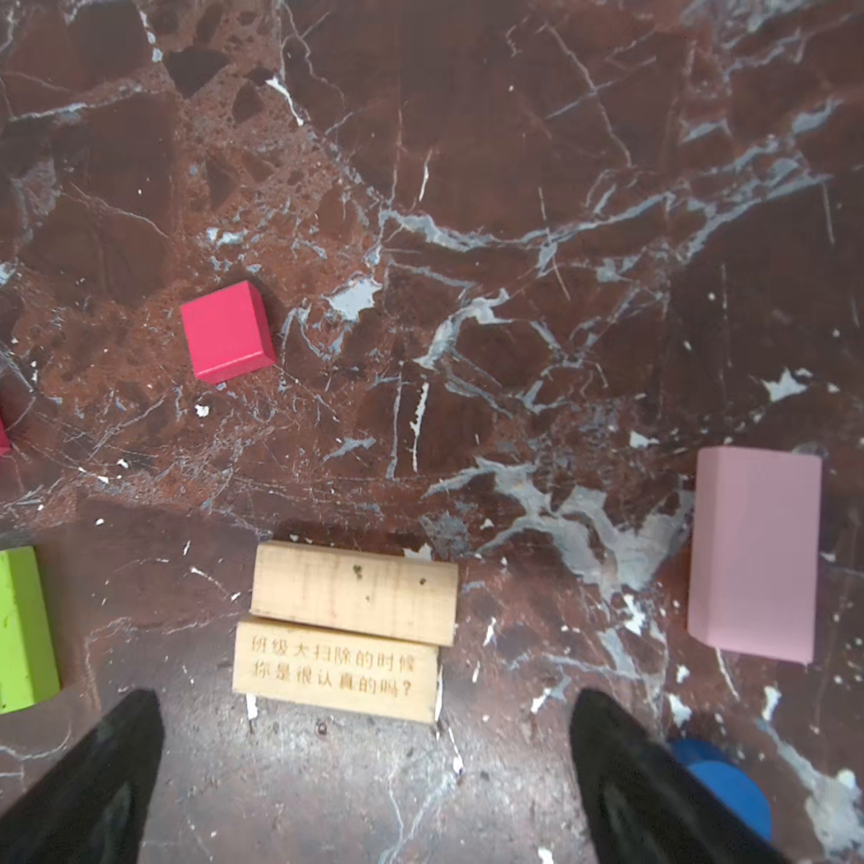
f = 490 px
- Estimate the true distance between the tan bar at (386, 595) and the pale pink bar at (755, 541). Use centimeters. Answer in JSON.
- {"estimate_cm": 12.0}
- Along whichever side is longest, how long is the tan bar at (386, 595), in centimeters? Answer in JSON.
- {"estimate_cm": 7.4}
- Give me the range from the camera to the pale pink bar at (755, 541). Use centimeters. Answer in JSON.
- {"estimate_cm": 15.4}
